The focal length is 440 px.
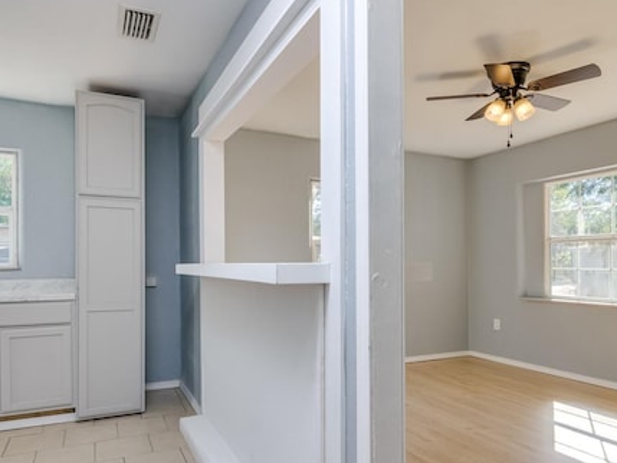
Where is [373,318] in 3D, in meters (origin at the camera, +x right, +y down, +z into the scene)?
(0.17, 0.23, 1.14)

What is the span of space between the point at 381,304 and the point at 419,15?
186 cm

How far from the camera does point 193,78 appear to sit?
10.6 feet

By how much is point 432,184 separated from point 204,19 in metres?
3.70

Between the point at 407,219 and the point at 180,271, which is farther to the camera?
the point at 407,219

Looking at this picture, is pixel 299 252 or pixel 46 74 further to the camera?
pixel 299 252

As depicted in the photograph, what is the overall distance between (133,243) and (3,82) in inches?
57.5

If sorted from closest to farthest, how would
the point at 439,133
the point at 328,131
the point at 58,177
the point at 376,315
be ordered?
the point at 376,315, the point at 328,131, the point at 58,177, the point at 439,133

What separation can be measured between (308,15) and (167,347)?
3.29m

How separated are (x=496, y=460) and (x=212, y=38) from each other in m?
3.00

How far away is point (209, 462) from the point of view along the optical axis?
2210 millimetres

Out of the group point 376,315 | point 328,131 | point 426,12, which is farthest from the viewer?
point 426,12

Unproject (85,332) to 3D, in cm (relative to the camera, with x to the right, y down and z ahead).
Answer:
(-163, 75, 316)

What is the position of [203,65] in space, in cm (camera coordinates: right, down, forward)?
(-71, -111, 301)

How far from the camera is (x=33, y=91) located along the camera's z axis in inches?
134

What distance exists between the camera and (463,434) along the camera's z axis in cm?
285

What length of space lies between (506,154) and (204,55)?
3.79 m

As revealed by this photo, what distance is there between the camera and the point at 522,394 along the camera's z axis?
3.78 m

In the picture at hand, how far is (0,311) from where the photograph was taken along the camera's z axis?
3008mm

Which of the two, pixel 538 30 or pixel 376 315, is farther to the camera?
pixel 538 30

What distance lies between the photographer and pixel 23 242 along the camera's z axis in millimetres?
3548

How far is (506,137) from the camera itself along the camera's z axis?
4.65 meters

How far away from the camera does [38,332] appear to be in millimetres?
3101
